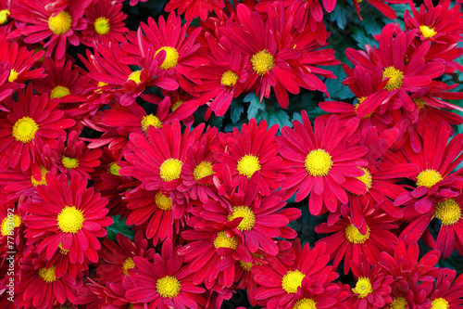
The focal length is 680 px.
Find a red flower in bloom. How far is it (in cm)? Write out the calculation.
Location: (322, 161)
Edge pixels: (304, 110), (335, 210)
Span in pixels = √((335 − 304)² + (210 − 110)²) = 105 px
True span ≈ 5.6 cm
Distance = focal length × true span ÷ span in pixels = 680 × 5.6 ÷ 105 = 36.3 cm
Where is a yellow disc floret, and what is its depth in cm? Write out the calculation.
Location: (318, 162)
Edge pixels: (310, 173), (326, 151)
Span in pixels = √((326 − 310)² + (173 − 151)²) = 27 px
True span ≈ 1.5 cm
Distance = focal length × true span ÷ span in pixels = 680 × 1.5 ÷ 27 = 37.8 cm
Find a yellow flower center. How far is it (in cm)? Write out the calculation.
Location: (244, 216)
Edge pixels: (233, 206), (253, 226)
Span in pixels = √((253 − 233)² + (226 − 206)²) = 28 px
True span ≈ 1.5 cm
Distance = focal length × true span ÷ span in pixels = 680 × 1.5 ÷ 28 = 36.4 cm
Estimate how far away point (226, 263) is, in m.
0.349
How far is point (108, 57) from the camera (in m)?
0.411
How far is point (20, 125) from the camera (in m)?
0.405
